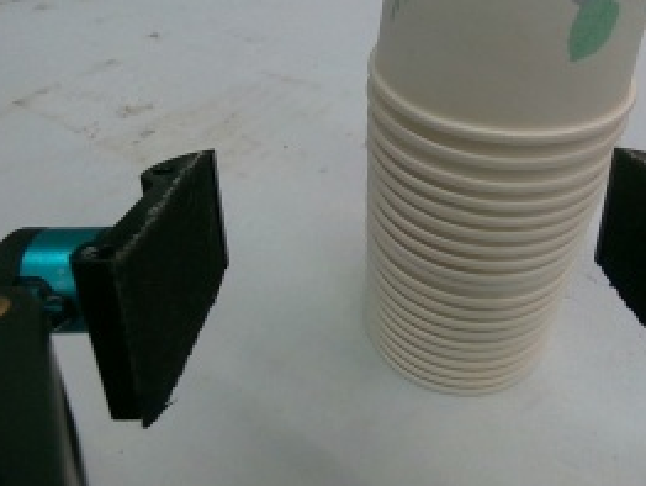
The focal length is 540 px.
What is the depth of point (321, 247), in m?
0.24
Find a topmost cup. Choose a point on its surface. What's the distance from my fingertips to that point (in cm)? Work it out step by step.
Where the fingertips would meet: at (412, 242), depth: about 11.2 cm
Topmost cup: at (514, 16), depth: about 10.8 cm
Ahead = object depth - fingertip depth = 10.8 - 11.2 = -0.4 cm
Right of the fingertips: about 2.0 cm
Down from the fingertips: about -4.6 cm
Distance = sqrt(ahead^2 + right^2 + down^2) = sqrt((-0.4)^2 + 2.0^2 + (-4.6)^2) = 5.0 cm
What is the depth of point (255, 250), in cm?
24.3
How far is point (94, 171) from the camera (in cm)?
28.6
